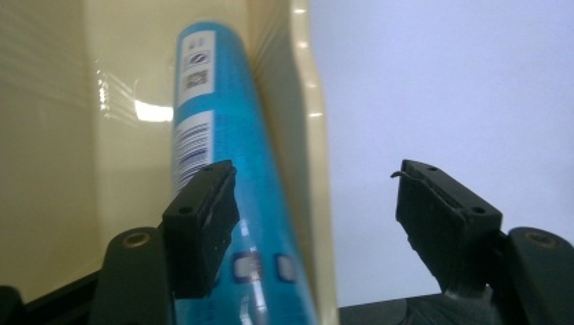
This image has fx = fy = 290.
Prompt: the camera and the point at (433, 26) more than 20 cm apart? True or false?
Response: true

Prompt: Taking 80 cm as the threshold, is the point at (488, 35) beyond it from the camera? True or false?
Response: false

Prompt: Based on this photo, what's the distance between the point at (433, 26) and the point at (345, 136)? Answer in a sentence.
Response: The estimated distance from the point at (345, 136) to the point at (433, 26) is 16.6 cm.

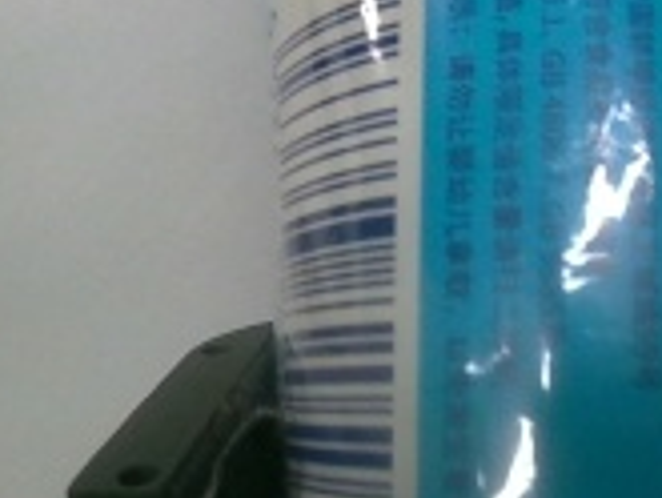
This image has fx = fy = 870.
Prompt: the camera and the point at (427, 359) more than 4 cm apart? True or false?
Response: true

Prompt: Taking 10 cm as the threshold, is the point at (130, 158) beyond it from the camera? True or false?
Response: true

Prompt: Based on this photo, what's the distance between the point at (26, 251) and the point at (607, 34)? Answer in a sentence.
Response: The estimated distance from the point at (607, 34) to the point at (26, 251) is 9.1 cm.

